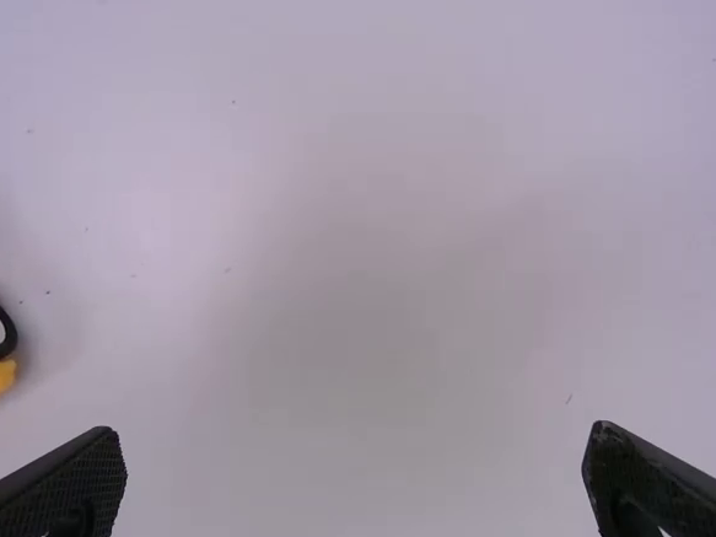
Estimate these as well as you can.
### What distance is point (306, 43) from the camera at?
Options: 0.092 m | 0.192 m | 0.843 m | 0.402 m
0.192 m

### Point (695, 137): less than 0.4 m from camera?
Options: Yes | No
Yes

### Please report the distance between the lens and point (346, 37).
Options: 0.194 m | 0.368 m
0.194 m

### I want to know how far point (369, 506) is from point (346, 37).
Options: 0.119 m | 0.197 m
0.197 m

